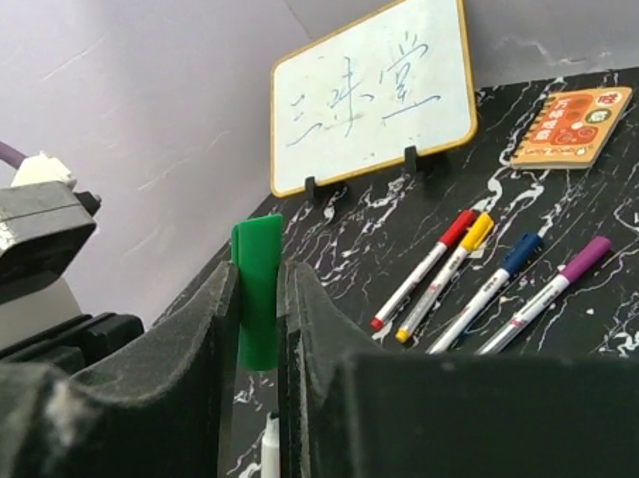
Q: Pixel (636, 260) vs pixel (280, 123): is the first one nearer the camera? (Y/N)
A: Y
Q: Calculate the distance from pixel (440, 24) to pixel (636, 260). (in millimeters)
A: 359 mm
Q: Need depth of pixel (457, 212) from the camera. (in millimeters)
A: 548 mm
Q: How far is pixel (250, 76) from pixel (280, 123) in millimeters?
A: 118 mm
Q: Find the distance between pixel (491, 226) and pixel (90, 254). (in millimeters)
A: 521 mm
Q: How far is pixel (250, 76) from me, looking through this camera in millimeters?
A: 836 mm
